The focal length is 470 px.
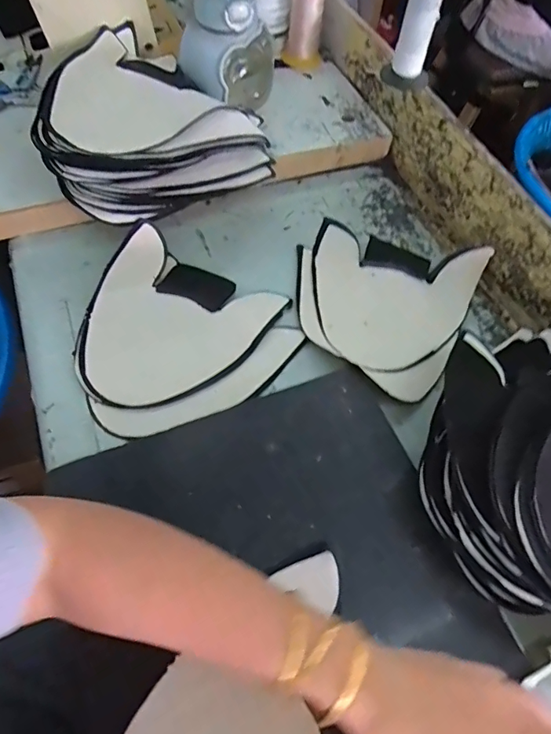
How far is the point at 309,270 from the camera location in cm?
56.7

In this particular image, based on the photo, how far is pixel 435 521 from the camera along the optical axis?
365 millimetres

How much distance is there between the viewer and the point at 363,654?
0.881 feet

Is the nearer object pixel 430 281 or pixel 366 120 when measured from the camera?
pixel 430 281

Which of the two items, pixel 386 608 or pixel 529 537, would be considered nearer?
pixel 529 537

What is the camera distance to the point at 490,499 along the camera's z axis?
0.34m

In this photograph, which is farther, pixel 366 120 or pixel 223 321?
pixel 366 120

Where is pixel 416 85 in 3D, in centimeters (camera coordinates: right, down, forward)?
(17.6, -35.2, 58.9)

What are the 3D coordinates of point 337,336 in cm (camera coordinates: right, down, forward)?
(7.0, -3.4, 52.7)

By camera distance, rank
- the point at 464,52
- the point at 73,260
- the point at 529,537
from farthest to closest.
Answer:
1. the point at 464,52
2. the point at 73,260
3. the point at 529,537

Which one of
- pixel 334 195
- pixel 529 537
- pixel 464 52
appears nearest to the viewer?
pixel 529 537

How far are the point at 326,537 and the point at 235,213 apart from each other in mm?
416

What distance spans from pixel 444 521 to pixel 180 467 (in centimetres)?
21.6

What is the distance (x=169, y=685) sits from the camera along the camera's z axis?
0.32 meters

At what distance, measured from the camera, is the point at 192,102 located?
0.54 meters

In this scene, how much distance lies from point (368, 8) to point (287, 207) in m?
1.85

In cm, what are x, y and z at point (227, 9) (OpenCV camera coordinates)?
(-5.5, -41.0, 54.1)

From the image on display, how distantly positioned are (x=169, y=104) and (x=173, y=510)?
0.44 meters

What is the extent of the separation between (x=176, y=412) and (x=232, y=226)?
0.881ft

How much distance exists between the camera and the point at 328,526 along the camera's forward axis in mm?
388

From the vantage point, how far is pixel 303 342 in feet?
1.68

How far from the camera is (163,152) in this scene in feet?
1.64

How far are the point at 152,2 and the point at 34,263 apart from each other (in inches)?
20.09
